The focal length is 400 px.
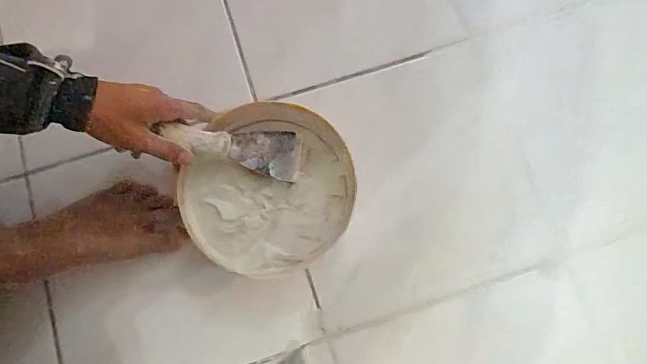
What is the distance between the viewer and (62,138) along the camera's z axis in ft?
1.613

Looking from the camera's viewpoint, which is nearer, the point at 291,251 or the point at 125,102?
the point at 125,102

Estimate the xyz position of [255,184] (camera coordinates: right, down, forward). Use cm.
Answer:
(-8.3, 0.3, 49.4)

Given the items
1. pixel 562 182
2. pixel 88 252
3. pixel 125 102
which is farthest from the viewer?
pixel 562 182

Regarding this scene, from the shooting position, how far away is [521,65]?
0.513 meters

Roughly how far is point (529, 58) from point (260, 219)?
39.3cm

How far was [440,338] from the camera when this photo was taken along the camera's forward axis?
1.522ft

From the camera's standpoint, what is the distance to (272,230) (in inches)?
19.22

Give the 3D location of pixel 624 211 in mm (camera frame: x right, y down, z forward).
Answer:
(363, 35, 485)

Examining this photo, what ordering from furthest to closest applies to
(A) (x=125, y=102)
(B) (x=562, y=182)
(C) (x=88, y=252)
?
(B) (x=562, y=182)
(C) (x=88, y=252)
(A) (x=125, y=102)

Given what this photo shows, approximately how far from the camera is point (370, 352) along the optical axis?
468 millimetres

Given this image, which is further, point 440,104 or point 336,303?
point 440,104

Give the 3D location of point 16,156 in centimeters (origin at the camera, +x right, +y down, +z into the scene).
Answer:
(-37.3, -3.1, 48.9)

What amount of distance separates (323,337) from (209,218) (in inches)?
7.57

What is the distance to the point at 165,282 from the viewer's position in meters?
0.481

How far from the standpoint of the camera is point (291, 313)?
18.61 inches

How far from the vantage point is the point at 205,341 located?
1.557 feet

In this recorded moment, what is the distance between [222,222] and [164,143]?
0.363 feet

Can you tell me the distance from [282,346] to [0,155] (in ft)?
1.334

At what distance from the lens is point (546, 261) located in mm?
478

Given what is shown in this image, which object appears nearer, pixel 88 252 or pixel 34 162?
pixel 88 252

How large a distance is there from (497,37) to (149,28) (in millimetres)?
480

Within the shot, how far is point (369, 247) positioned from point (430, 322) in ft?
0.361
